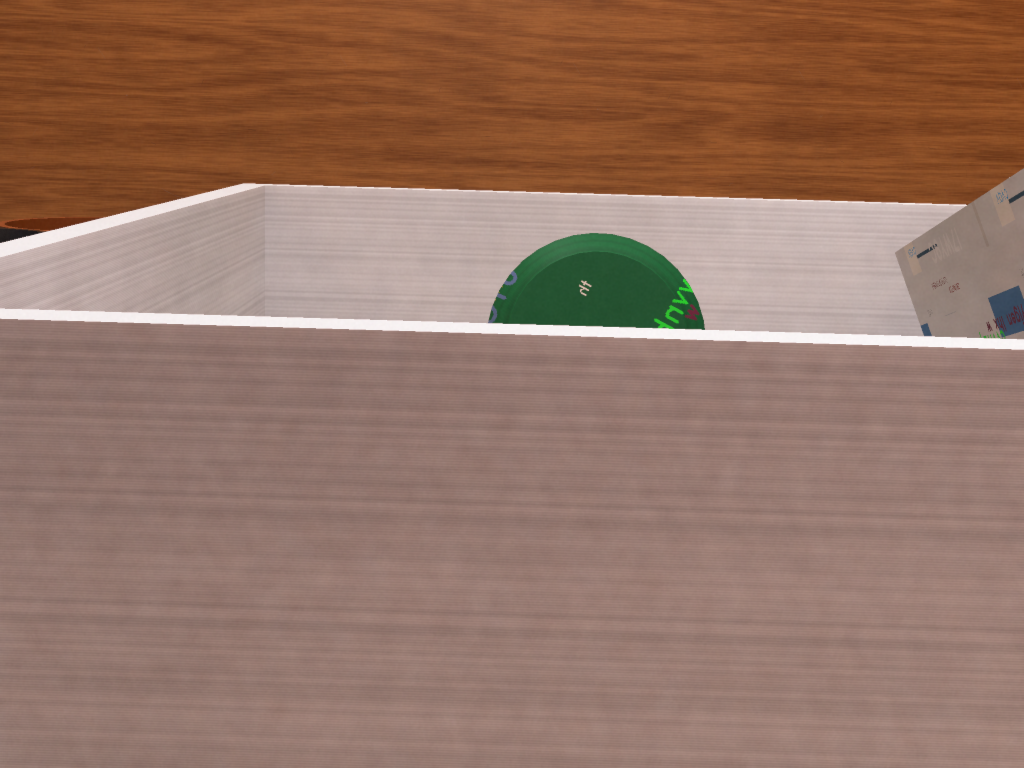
Q: distance between the surface at 395,587 and the surface at 77,45?
a. 16.4 cm b. 35.9 cm c. 78.3 cm
-> c
Using depth, how far is the surface at 666,555 from the surface at 906,362?
a. 4.5 cm b. 2.2 cm
-> a
What is the distance between the camera and the surface at 465,668?
a. 2.2 cm b. 22.6 cm c. 4.7 cm d. 10.3 cm
-> b
the depth at the surface at 77,45?
a. 92.4 cm b. 65.7 cm
-> a
From the camera, how far is the surface at 395,587?
a. 10.3 cm b. 22.4 cm c. 48.3 cm
-> b
